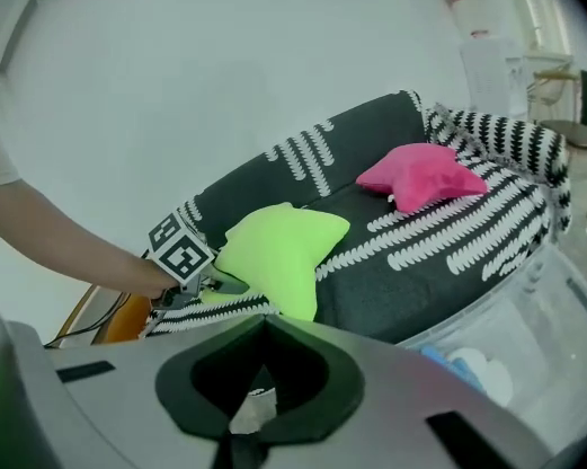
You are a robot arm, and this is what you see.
The pink star pillow near 419,176 to the surface at 331,177, how far? (Unit: cm)
About 36.7cm
Can you tell how far the pink star pillow near 419,176 is from the camera? (Unit: cm)
About 37.6cm
Now find how far the surface at 189,192 is from the surface at 326,288. (Unit: cm)
About 87.3cm
depth of the surface at 339,198
(Unit: cm)
About 65.4cm
Does the surface at 326,288 lie beyond 50cm of the camera? Yes or no?
No
Looking at this photo, what's the depth of the surface at 380,244? (Unit: cm)
About 41.4cm
